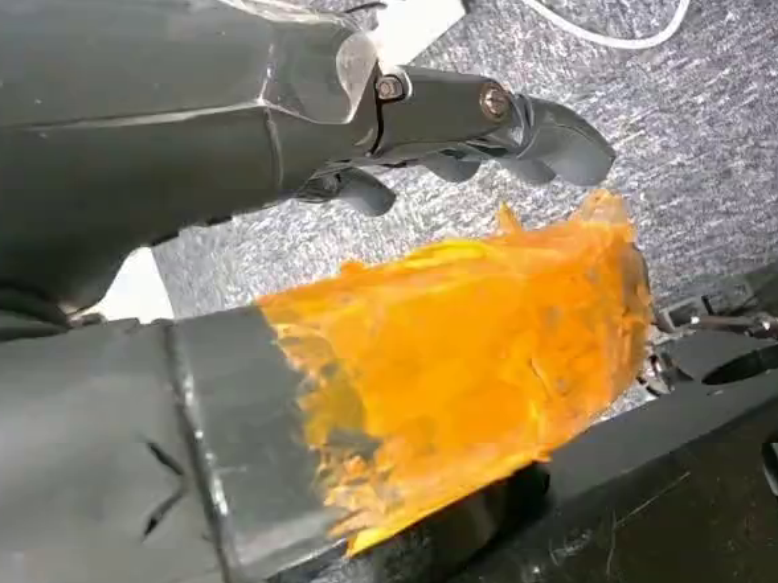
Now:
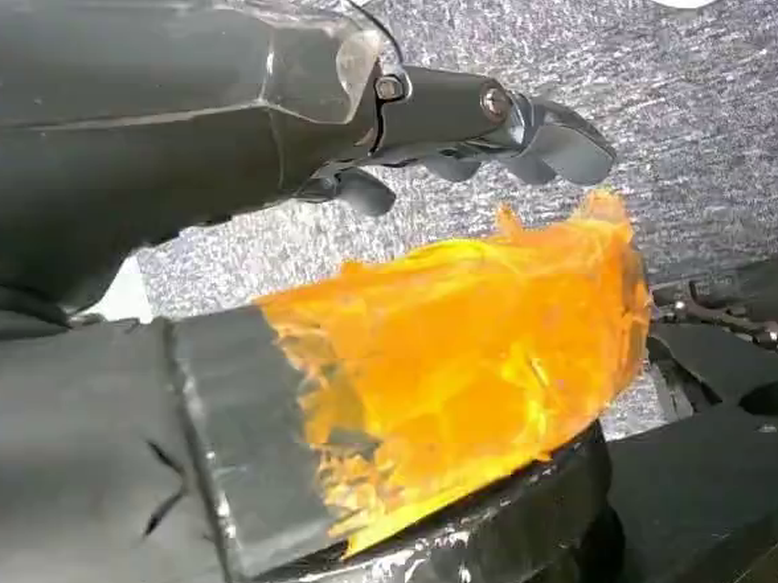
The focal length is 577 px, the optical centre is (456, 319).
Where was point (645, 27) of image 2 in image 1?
[613, 71]
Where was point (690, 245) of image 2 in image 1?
[697, 262]
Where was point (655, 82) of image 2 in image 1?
[633, 118]
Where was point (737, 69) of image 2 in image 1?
[705, 91]
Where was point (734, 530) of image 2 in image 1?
[641, 465]
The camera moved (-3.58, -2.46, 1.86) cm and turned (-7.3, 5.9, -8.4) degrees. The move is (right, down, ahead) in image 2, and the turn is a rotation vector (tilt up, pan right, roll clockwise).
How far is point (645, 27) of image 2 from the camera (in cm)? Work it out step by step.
Match in image 1: (613, 71)
Lens distortion: small
Corrected for the turn = (613, 71) rotated by (7.3, -5.9, 8.4) degrees = (600, 10)
Parallax in x = 600 - 645 = -45 px
Pixels from centre = 600 - 456 = 144 px
Depth = (focal length * move right - pixels from centre * move ahead) / parallax = (577 * (-3.58) - 144 * 1.86) / (-45) = (-2065.66 - 267.84) / (-45) = -2333.5 / (-45) = 51.9 cm
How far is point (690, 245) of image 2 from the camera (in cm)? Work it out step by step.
Match in image 1: (697, 262)
Lens distortion: small
Corrected for the turn = (697, 262) rotated by (7.3, -5.9, 8.4) degrees = (644, 221)
Parallax in x = 644 - 690 = -46 px
Pixels from centre = 644 - 456 = 188 px
Depth = (focal length * move right - pixels from centre * move ahead) / parallax = (577 * (-3.58) - 188 * 1.86) / (-46) = (-2065.66 - 349.68) / (-46) = -2415.34 / (-46) = 52.5 cm
